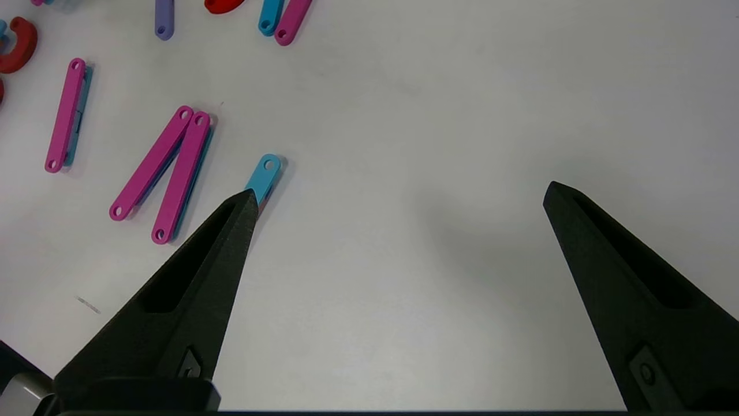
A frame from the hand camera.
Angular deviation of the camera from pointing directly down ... 19 deg
